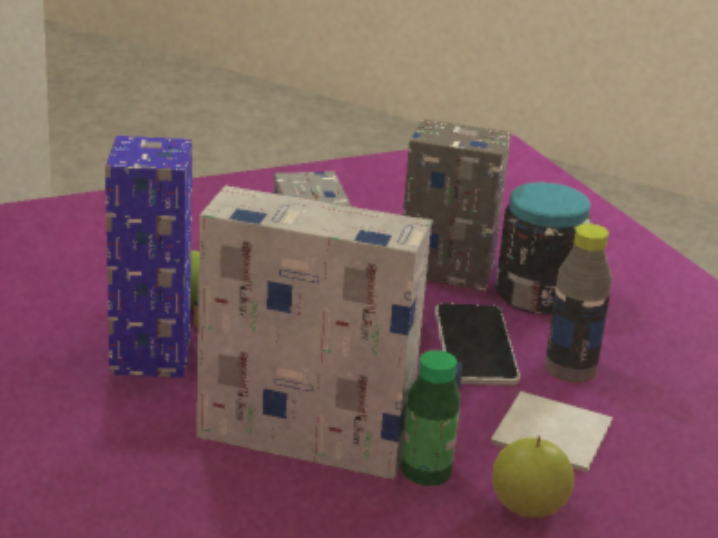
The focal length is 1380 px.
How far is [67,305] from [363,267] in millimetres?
430

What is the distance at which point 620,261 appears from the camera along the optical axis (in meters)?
1.557

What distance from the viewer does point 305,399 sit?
3.797 feet

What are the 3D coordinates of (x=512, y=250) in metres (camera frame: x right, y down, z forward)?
(0.157, -0.019, 1.419)

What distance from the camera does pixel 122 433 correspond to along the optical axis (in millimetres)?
1203

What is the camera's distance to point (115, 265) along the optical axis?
1.229 meters

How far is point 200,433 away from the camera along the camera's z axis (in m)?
1.202

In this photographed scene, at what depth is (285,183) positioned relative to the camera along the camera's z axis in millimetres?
1502

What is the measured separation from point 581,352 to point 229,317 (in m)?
0.362

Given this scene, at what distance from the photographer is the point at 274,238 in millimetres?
1095

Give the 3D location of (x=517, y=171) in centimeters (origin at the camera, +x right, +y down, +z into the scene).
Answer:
(20.2, -12.5, 176.3)

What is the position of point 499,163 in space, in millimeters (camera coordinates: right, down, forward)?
(143, -107, 1406)

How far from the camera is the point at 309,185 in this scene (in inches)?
59.11

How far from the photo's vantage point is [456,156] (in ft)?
4.639
